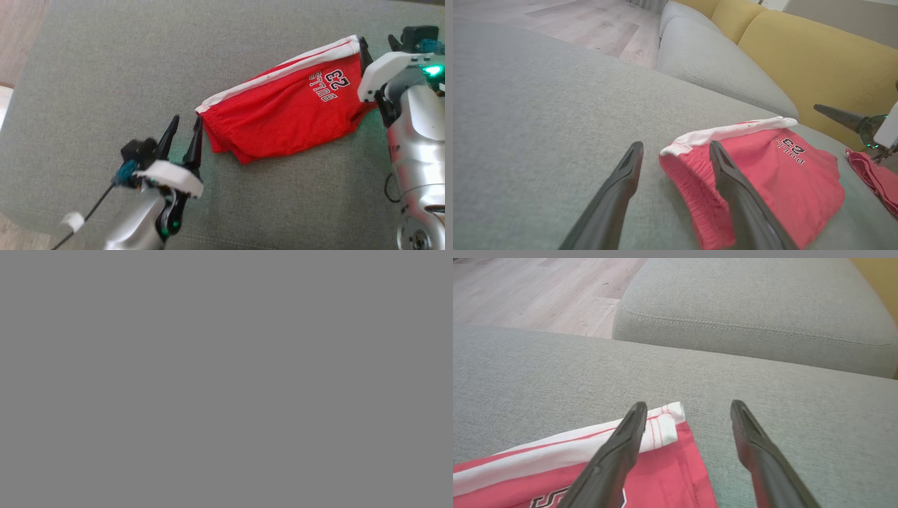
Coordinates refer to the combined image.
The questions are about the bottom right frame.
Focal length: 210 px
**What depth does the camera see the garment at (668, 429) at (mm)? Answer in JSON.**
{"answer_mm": 145}

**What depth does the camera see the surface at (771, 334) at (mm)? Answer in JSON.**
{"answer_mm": 346}

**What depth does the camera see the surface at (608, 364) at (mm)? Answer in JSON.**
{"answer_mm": 242}

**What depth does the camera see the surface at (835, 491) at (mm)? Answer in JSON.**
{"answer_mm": 139}

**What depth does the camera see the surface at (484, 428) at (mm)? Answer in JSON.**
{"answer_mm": 182}

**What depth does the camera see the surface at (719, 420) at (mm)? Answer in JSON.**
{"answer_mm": 181}

